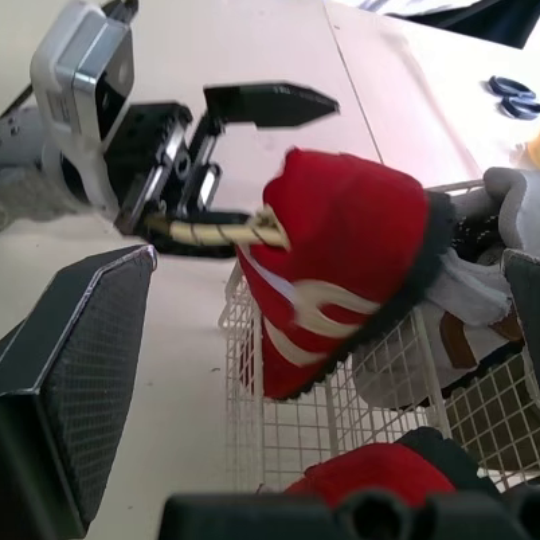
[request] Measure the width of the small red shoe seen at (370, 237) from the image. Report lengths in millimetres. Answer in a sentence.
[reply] The span of the small red shoe seen at (370, 237) from edge to edge is 65mm.
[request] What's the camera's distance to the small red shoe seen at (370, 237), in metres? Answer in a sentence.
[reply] The camera is separated from the small red shoe seen at (370, 237) by 0.182m.
